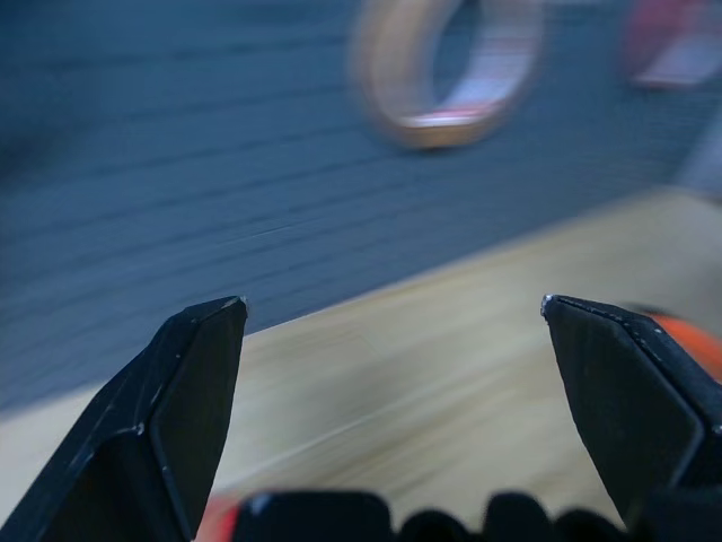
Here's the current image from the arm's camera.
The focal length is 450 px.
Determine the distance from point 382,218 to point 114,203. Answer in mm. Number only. 169
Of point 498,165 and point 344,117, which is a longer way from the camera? point 498,165
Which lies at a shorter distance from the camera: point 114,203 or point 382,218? point 114,203
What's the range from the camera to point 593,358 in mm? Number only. 85
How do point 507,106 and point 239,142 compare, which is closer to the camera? point 239,142
